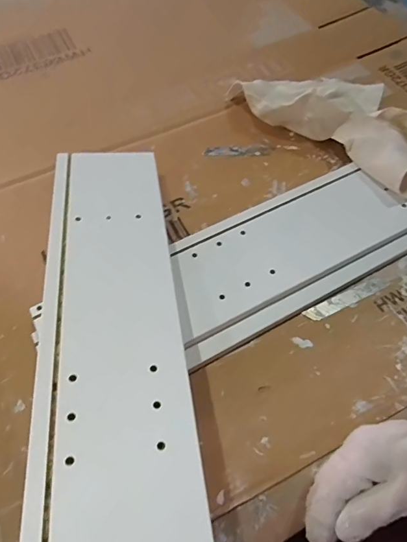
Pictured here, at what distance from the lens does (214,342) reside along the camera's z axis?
0.417 metres

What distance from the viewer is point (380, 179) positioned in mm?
497

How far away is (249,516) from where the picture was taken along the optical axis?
1.120 ft

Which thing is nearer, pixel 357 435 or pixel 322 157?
pixel 357 435

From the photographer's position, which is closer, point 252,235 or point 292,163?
point 252,235

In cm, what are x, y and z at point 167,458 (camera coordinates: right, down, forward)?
(-2.5, 13.7, 29.4)

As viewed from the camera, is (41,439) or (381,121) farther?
(381,121)

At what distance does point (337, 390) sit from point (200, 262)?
0.648 feet

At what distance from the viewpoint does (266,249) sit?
18.28 inches

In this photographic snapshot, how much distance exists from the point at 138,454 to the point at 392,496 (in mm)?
183

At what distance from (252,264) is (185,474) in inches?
9.25

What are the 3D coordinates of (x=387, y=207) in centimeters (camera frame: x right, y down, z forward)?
(22.3, -7.6, 48.3)

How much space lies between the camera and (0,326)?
1.512 ft

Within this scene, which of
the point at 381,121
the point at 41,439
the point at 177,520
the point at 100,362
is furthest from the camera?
the point at 381,121

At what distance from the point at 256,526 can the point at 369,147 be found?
1.446 feet

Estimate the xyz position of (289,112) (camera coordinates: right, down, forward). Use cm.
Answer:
(11.9, -21.6, 55.9)

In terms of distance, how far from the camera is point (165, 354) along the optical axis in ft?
1.151

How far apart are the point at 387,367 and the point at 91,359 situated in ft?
0.934

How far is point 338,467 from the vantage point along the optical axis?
29.7 centimetres

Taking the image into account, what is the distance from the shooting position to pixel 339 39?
711 millimetres

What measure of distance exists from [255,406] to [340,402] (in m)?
0.083

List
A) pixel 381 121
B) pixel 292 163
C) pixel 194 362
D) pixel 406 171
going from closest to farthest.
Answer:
pixel 194 362
pixel 406 171
pixel 381 121
pixel 292 163

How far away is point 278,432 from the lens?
0.373 m
